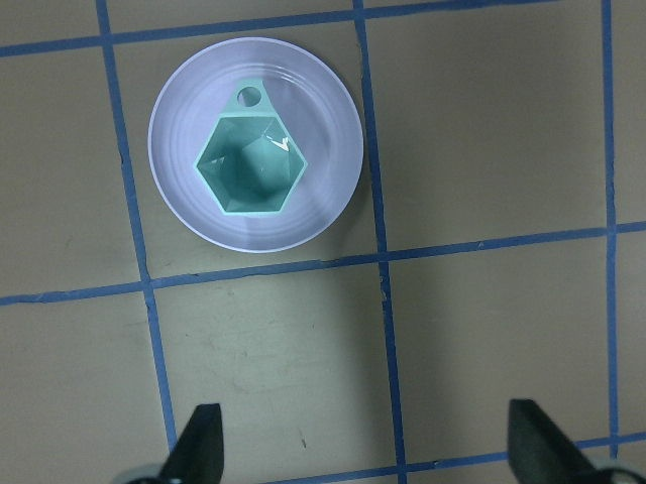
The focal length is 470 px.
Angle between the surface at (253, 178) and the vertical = 87 deg
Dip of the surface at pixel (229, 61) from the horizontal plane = 33 deg
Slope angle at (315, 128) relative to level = 8 deg
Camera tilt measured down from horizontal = 82 deg
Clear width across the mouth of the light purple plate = 19.0 centimeters
